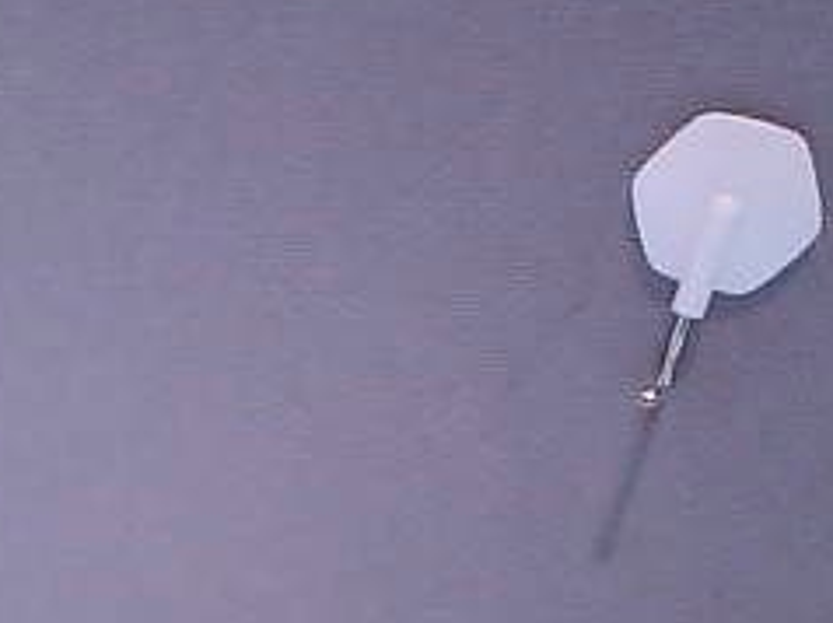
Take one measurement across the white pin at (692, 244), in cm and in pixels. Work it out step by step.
True span ≈ 2.7 cm
Endpoints: (631, 188), (744, 292)
Span in pixels = √((744 − 631)² + (292 − 188)²) = 154 px
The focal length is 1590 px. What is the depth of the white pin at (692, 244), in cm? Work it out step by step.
Depth = focal length × true span / span in pixels = 1590 × 2.7 / 154 = 27.9 cm
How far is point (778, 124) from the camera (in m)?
0.266
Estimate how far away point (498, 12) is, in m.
0.275
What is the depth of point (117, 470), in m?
0.338
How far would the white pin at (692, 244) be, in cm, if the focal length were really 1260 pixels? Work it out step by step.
Depth = focal length × true span / span in pixels = 1260 × 2.7 / 154 = 22.1 cm
